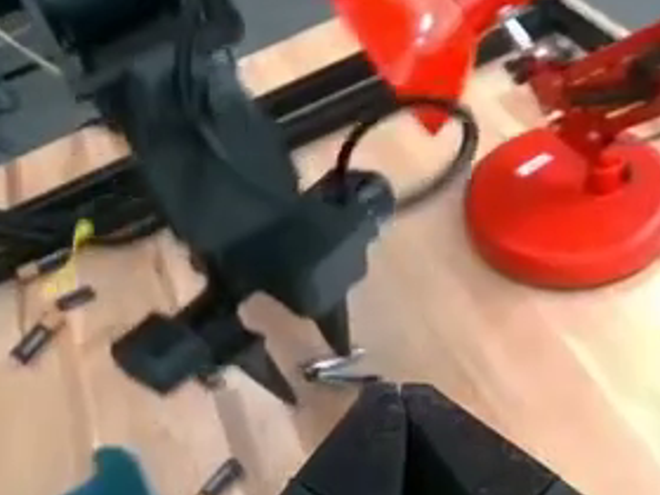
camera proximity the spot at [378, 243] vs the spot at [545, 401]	the spot at [545, 401]
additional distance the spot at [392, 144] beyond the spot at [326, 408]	7 inches
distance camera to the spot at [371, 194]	18 inches
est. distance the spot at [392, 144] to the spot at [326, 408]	10 inches
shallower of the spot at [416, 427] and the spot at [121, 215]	the spot at [416, 427]
